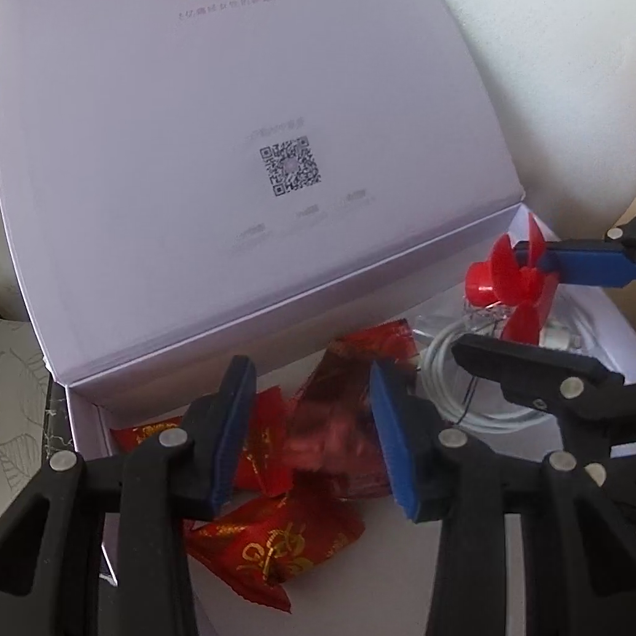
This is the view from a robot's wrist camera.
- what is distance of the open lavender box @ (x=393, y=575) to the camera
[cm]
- 11.6 centimetres.
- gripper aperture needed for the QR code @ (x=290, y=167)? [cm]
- 1.8 centimetres.
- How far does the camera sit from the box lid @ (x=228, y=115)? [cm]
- 12.8 centimetres.
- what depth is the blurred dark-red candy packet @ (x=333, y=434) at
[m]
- 0.127 metres.
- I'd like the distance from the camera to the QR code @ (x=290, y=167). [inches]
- 5.3 inches.
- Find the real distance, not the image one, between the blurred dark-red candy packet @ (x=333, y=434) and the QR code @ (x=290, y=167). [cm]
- 9.9 centimetres.
